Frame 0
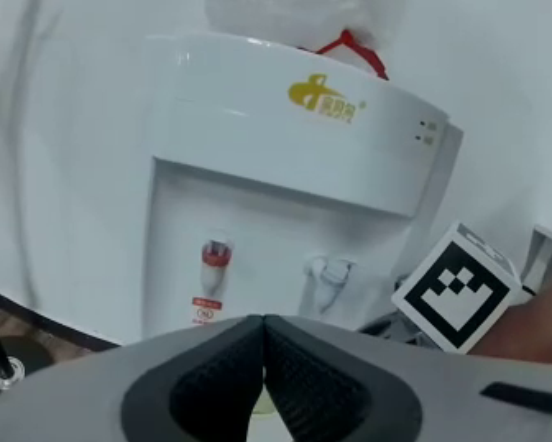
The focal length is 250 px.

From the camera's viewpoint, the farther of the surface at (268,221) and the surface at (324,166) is the surface at (268,221).
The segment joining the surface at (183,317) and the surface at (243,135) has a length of 23.5 cm.
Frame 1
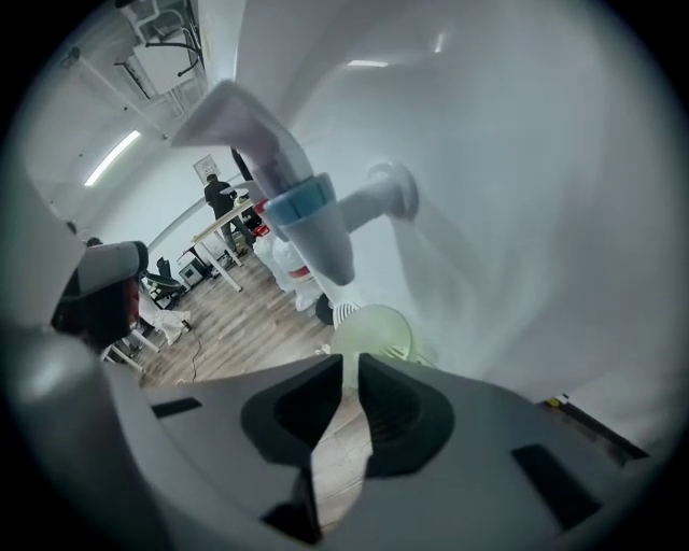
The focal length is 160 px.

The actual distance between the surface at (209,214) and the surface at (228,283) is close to 252.1 cm.
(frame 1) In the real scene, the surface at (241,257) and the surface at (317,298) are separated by 235.7 cm, point to point.
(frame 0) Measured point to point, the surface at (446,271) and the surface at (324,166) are 12.6 cm apart.
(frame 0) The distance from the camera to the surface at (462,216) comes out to 55.9 cm.
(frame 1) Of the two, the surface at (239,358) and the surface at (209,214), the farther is the surface at (209,214).
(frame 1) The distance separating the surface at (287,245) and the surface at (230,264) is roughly 255.9 cm.
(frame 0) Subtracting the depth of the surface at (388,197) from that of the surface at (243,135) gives -3.6 cm.
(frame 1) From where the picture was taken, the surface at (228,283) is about 205.2 cm away.
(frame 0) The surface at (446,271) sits 16.4 cm from the camera.
